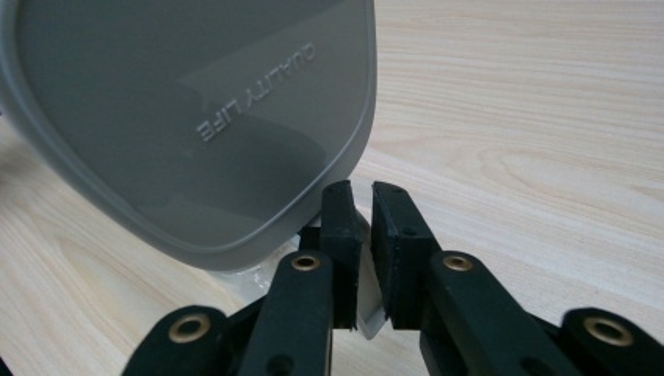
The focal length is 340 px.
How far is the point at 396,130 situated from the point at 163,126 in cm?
20.9

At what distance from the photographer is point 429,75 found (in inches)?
11.62

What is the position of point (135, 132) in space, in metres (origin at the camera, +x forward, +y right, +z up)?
(0.070, -0.040, 0.012)

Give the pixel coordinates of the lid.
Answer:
[194,118]

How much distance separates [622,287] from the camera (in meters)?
0.16

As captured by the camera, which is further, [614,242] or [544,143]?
[544,143]

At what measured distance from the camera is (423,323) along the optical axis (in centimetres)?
7.8

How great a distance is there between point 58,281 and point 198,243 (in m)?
0.22

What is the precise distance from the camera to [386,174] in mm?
236

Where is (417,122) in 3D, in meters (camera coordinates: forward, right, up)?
(0.261, 0.067, 0.051)

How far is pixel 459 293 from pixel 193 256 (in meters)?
0.07

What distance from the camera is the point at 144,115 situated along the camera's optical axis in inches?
2.74

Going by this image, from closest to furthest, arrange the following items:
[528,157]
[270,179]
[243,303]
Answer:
[270,179]
[243,303]
[528,157]

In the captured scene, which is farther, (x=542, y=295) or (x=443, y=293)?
(x=542, y=295)

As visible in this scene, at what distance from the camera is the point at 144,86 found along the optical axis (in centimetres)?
6.8

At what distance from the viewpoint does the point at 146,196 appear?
0.08 m

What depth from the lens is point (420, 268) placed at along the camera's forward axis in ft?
0.26
